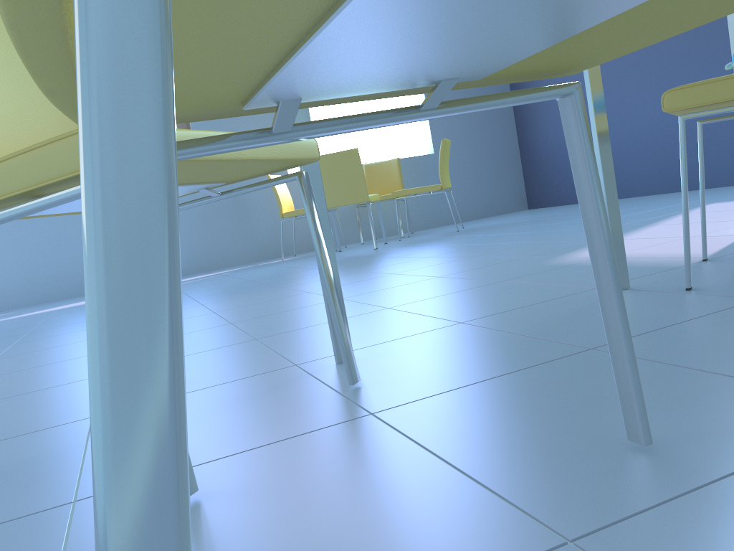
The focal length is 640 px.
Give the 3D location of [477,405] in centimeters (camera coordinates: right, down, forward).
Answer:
(13, 16, 77)

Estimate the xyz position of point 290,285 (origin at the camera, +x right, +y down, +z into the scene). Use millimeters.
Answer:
(-333, 45, 2777)

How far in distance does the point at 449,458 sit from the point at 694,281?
90 cm

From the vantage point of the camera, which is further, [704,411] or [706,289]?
[706,289]

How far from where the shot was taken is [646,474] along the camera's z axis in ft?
1.72

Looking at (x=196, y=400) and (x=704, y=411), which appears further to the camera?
(x=196, y=400)

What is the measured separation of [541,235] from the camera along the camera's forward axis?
3077mm

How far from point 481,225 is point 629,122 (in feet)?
4.81

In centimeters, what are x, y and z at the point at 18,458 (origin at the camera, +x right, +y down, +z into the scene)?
(-49, 26, 89)

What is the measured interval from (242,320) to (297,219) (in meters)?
3.52

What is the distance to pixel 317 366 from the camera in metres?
1.13

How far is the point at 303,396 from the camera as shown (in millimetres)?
951

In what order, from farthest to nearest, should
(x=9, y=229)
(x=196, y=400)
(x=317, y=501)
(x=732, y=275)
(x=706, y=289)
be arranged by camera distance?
1. (x=9, y=229)
2. (x=732, y=275)
3. (x=706, y=289)
4. (x=196, y=400)
5. (x=317, y=501)

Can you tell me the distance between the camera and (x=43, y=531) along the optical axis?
0.63m

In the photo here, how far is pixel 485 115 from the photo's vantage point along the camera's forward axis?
639 centimetres

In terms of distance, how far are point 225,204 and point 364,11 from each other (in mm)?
5425

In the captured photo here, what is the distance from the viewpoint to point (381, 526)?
0.52m

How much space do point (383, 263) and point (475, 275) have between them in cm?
111

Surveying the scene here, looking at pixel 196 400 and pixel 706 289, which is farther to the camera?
pixel 706 289

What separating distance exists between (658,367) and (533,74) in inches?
18.0

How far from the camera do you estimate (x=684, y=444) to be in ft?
1.87

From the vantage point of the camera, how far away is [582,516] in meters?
0.48

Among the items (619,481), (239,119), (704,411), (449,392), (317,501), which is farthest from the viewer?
(239,119)
